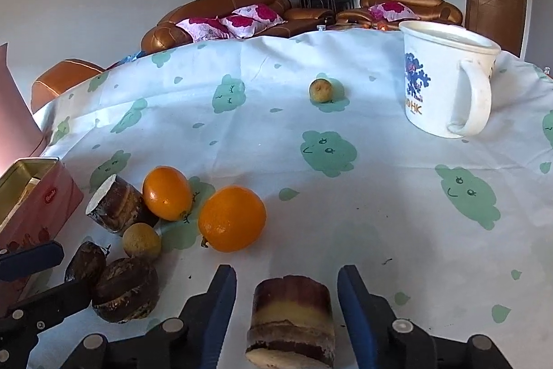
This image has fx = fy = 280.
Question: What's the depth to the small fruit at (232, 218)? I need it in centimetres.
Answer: 14.9

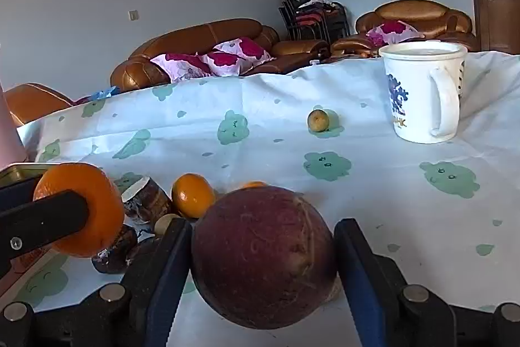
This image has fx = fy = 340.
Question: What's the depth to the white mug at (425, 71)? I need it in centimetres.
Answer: 30.0

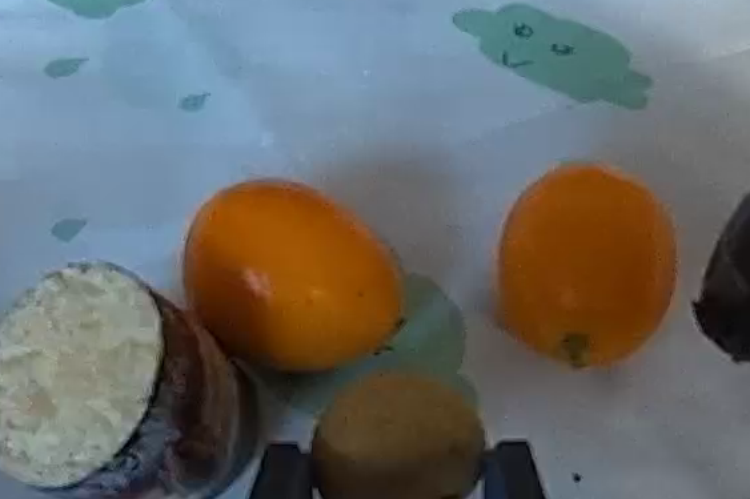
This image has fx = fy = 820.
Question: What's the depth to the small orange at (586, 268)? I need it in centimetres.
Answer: 14.5

